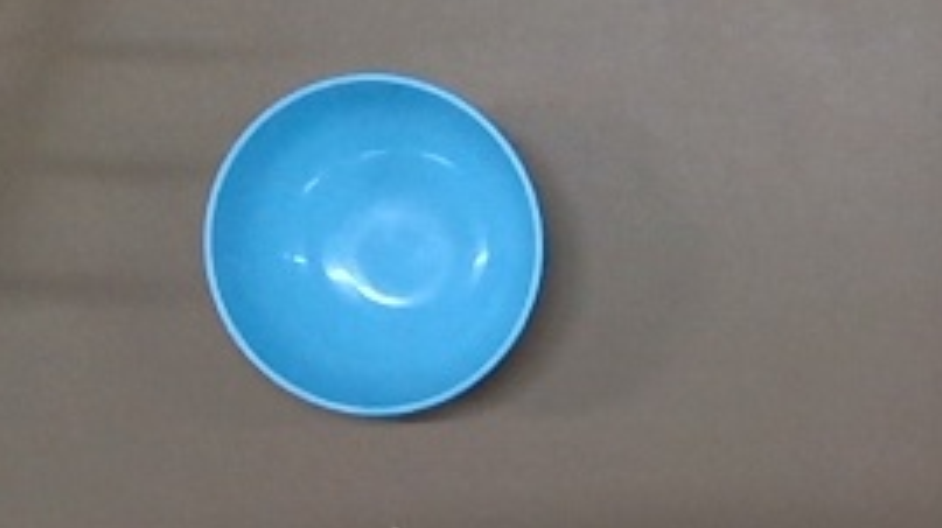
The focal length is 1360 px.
Edge to edge, how wide is the blue bowl at (372, 211)? (in m) Just the number. -> 0.134
